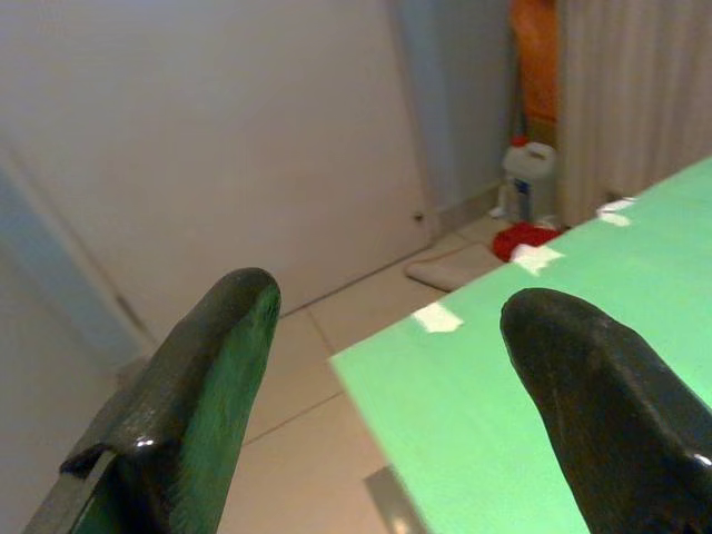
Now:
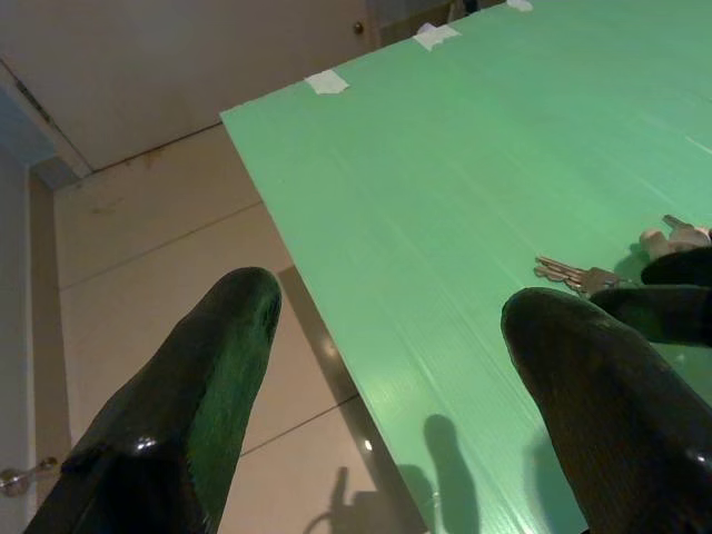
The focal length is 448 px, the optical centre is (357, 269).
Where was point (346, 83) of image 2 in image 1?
[460, 320]
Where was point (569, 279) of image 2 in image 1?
out of view
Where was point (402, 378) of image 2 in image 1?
out of view
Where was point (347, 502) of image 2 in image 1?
out of view
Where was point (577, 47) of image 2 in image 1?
[702, 264]
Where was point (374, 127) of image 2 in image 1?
[505, 377]
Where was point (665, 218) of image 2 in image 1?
out of view
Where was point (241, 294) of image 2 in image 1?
on the gripper
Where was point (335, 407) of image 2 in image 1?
out of view
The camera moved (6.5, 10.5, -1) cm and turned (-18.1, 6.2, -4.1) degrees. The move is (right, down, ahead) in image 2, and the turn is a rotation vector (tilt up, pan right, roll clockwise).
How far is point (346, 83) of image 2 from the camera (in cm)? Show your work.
In image 1: (460, 320)
Lens distortion: small
Without the rotation = (460, 320) rotated by (18.1, -6.2, 4.1) degrees = (412, 183)
Shift in y = 183 - 83 = 100 px
Pixels from centre = 183 - 269 = -86 px
Depth = (focal length * move down - pixels from centre * move ahead) / shift = (448 * 10.5 - (-86) * (-1)) / 100 = (4704 - 86) / 100 = 4618 / 100 = 46.2 cm
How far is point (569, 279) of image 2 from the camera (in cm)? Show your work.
In image 1: out of view, so can't triangulate
Depth by eye: about 28.0 cm
